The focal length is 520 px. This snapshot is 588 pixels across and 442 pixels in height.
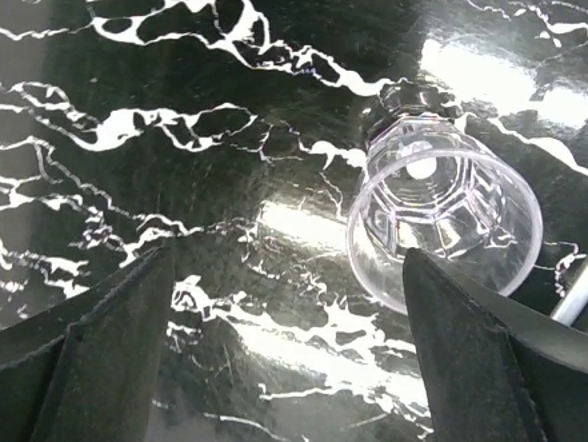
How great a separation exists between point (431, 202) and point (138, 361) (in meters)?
0.16

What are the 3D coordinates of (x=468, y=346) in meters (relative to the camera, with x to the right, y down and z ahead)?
(0.033, 0.024, 0.100)

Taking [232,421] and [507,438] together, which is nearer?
[507,438]

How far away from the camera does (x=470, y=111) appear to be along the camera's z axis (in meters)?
0.22

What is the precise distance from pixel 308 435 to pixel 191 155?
18.5cm

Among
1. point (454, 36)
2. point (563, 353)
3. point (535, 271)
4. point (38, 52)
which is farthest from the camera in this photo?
point (535, 271)

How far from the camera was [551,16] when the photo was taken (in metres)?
0.20

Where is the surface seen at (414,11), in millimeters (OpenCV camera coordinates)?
(49, -85, 208)

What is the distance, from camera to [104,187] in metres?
0.26

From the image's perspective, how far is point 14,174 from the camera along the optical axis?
26.1 cm

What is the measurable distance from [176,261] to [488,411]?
0.678 feet

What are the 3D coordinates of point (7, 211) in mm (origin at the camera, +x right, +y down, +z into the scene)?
(-150, -5, 272)

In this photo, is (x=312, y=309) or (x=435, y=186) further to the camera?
(x=312, y=309)

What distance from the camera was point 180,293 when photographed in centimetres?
28.2

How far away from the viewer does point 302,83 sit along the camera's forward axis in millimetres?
226

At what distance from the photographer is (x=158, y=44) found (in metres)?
0.23

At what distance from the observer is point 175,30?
221 millimetres

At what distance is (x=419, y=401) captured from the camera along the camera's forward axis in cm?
29.8

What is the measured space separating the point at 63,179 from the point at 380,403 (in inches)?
8.30

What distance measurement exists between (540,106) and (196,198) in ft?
0.53

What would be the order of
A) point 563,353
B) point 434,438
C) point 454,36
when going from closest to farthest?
point 563,353
point 454,36
point 434,438

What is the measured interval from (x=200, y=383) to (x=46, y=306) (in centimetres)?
9.9

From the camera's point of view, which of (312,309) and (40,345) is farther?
(312,309)
